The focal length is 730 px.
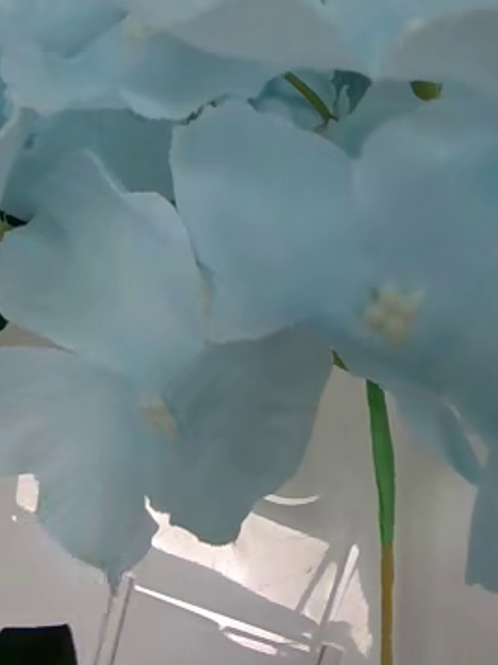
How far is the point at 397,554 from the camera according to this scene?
0.189 meters

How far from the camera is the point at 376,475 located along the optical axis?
0.186 meters

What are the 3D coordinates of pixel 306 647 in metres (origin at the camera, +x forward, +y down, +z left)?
(0.200, 0.085, -0.016)

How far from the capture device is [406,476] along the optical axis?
0.184 metres

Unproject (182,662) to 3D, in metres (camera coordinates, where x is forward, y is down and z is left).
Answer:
(0.210, 0.092, 0.018)

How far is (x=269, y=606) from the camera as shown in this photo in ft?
0.656

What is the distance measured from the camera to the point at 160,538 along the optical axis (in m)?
0.205

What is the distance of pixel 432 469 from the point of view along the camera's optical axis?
7.19 inches

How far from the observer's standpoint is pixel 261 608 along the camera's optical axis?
201 millimetres

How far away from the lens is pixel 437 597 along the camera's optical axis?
0.189 meters

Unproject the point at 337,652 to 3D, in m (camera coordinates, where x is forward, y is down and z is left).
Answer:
(0.199, 0.086, -0.024)

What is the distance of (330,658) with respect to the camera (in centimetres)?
19.9
